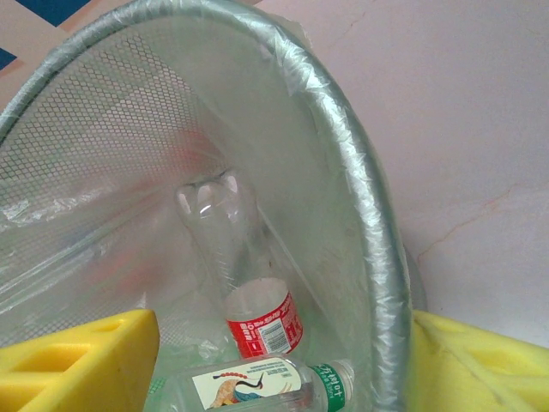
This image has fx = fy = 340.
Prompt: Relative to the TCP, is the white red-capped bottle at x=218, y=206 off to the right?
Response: No

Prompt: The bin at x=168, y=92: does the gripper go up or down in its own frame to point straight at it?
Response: Move up.

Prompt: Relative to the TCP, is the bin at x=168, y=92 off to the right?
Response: No

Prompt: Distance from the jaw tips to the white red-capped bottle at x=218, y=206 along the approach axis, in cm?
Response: Around 16.6 cm to go.

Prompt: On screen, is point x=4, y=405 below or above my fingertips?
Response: In the photo, point x=4, y=405 is below the fingertips.

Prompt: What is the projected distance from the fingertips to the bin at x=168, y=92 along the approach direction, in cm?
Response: About 14.7 cm.

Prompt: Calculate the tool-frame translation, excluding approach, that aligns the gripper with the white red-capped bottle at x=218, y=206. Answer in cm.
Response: You'd move 4.6 cm left and 4.6 cm down.

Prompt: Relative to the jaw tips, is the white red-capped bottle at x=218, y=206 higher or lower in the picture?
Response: The white red-capped bottle at x=218, y=206 is higher in the picture.

